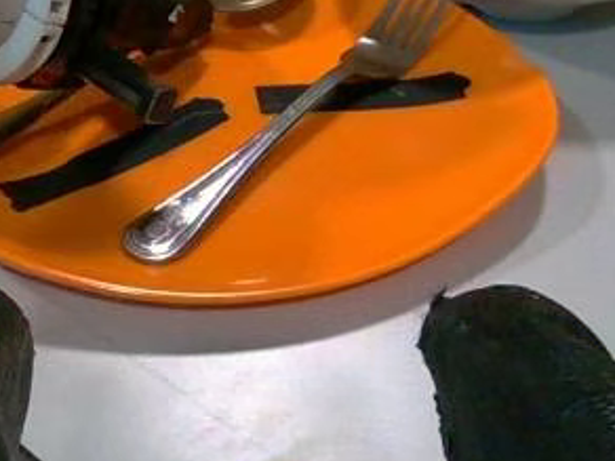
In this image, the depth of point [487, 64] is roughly 33.2 cm.
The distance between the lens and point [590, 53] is 36.3 cm.
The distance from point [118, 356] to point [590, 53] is 23.3 cm.
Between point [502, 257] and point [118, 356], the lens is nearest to point [118, 356].
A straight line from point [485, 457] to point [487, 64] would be 26.3 cm long.
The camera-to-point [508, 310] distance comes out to 9.1 cm.
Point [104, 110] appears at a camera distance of 30.6 cm.
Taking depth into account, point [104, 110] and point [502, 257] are 14.7 cm apart.
